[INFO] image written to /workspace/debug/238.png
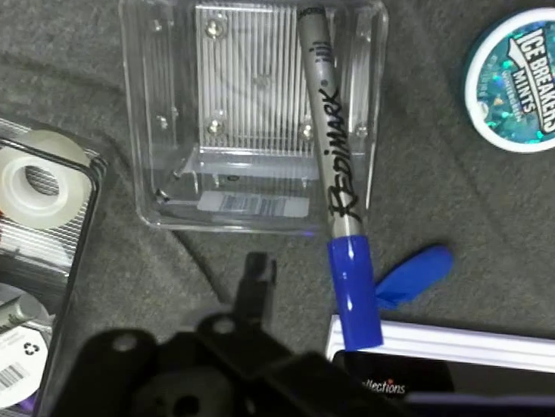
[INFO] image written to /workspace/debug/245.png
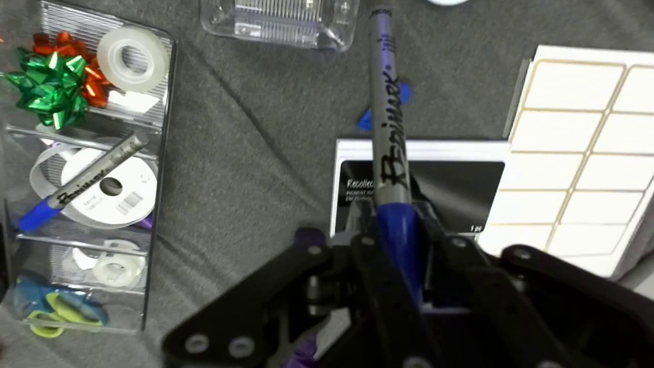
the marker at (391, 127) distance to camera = 0.17 metres
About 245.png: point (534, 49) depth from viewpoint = 0.37 metres
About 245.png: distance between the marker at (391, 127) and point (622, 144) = 0.40 metres
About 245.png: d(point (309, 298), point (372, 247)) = 0.03 metres
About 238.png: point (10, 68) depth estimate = 0.32 metres
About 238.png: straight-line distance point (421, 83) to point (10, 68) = 0.23 metres
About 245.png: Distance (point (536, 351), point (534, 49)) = 0.38 metres
